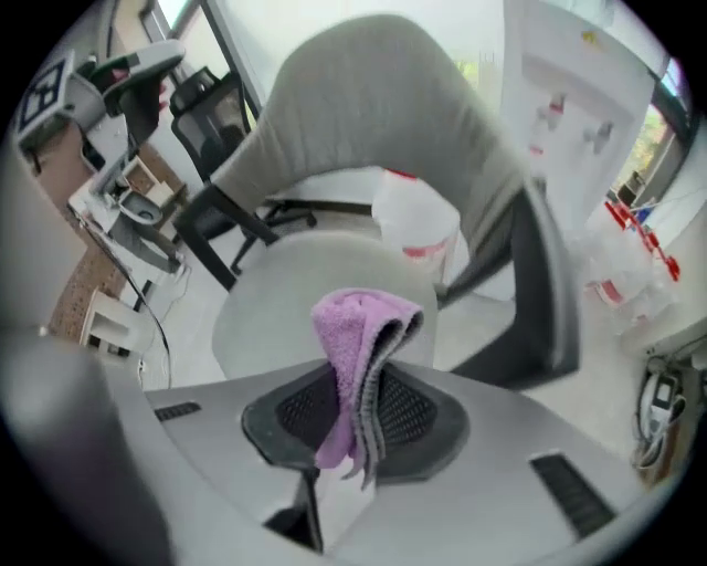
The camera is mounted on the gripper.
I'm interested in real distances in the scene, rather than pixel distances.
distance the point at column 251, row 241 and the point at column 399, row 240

39.5 inches

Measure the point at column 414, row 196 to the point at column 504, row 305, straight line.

25.3 inches

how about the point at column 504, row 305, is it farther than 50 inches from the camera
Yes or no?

No

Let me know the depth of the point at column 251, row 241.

40.3 inches

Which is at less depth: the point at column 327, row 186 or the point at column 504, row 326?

The point at column 504, row 326

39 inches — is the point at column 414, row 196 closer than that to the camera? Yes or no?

Yes

